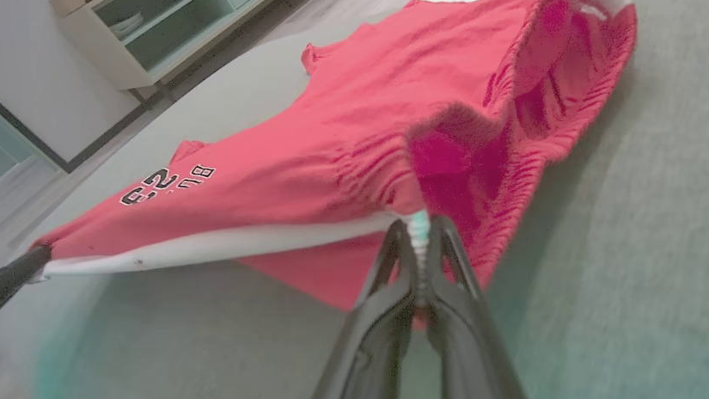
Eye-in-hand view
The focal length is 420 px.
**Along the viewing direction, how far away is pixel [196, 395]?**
20.9 centimetres

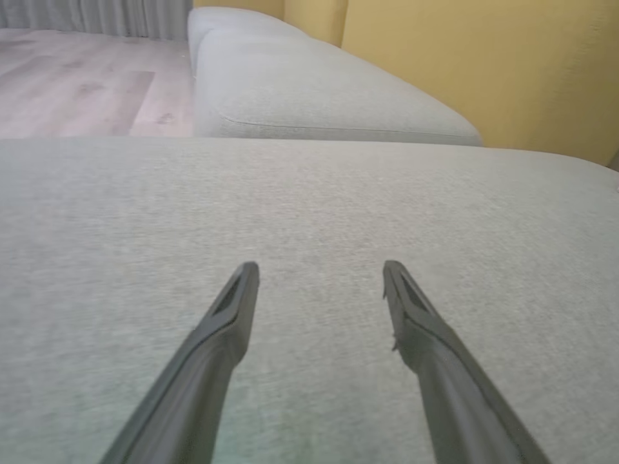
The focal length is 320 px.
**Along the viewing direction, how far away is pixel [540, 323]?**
15.6 centimetres

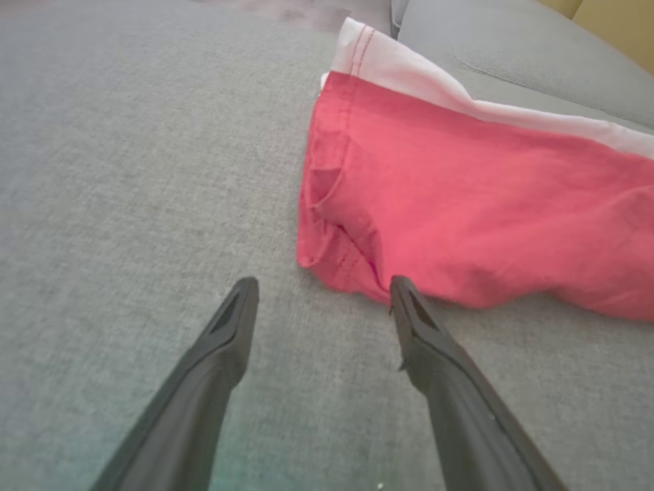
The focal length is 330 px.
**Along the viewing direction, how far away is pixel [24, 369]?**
9.1 centimetres

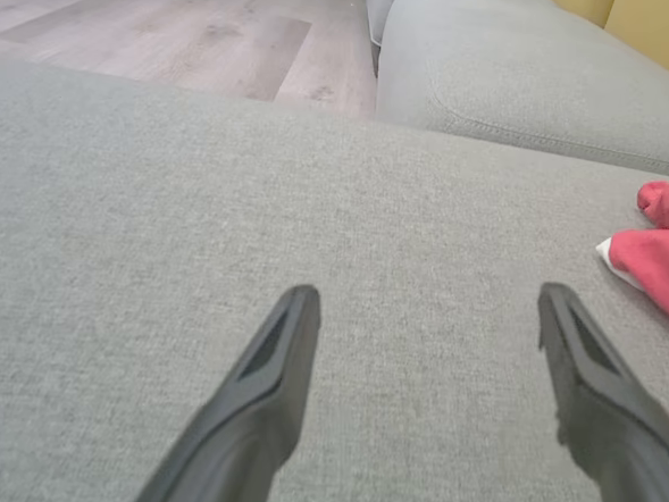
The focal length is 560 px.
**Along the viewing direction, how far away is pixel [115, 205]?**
26.8 centimetres

